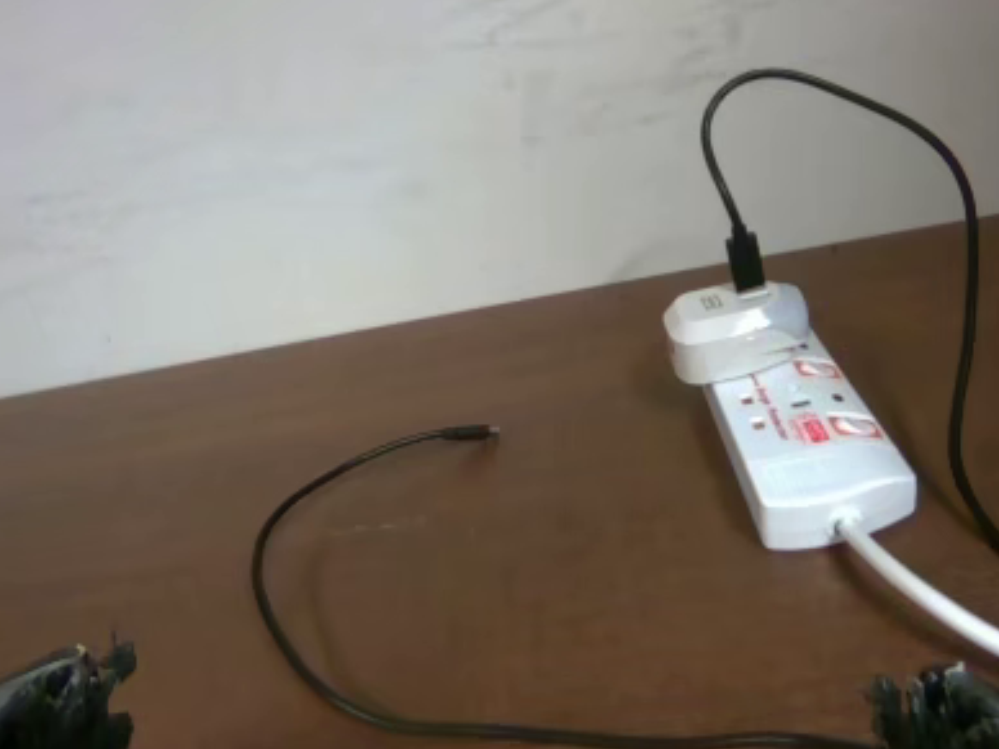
side offset from the jaws to the white adapter located at column 820, row 467: 0.128 m right
the white adapter located at column 820, row 467 approach depth from the fingertips: 0.236 m
